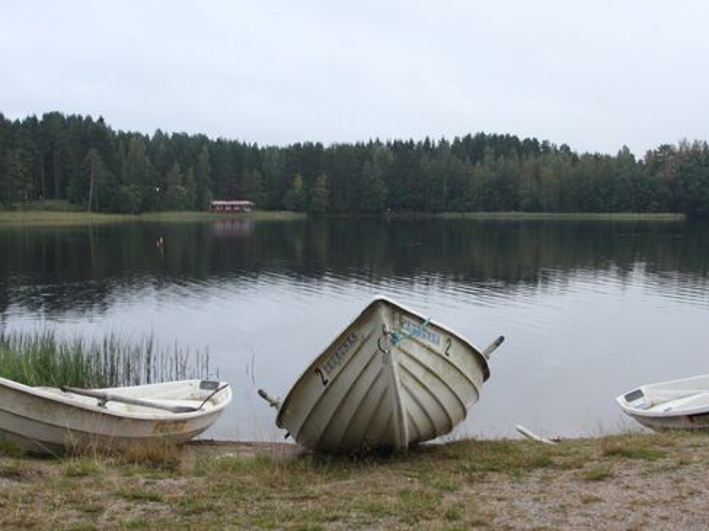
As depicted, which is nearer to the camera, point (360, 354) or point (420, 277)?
point (360, 354)

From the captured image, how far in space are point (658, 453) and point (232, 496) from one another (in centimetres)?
509

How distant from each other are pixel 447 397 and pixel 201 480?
10.3ft

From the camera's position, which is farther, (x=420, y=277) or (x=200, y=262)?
(x=200, y=262)

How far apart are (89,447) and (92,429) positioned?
0.82ft

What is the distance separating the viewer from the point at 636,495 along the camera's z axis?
7593 millimetres

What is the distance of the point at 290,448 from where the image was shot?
37.2 feet

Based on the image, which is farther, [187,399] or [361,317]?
[187,399]

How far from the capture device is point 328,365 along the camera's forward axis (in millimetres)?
9330

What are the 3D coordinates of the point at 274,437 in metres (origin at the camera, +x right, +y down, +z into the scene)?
(-1.56, 3.35, 15.53)

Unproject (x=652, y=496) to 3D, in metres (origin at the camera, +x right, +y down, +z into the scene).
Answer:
(2.82, 2.19, 7.53)

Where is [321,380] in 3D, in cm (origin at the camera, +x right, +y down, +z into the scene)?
(-40, 136, 944)

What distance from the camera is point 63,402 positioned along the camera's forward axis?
10494 millimetres

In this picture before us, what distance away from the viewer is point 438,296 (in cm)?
3826

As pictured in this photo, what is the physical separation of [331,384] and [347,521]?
2.56 metres

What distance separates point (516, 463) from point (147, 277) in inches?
1528

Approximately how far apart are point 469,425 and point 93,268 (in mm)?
37362

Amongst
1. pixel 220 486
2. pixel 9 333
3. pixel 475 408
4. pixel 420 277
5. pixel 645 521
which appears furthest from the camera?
pixel 420 277

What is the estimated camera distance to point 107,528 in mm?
6807

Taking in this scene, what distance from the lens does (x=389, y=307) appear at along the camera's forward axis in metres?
8.79

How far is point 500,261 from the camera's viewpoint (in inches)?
2219

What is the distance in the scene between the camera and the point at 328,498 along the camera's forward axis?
7739 millimetres

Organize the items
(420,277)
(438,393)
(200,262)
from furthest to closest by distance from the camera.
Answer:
(200,262)
(420,277)
(438,393)
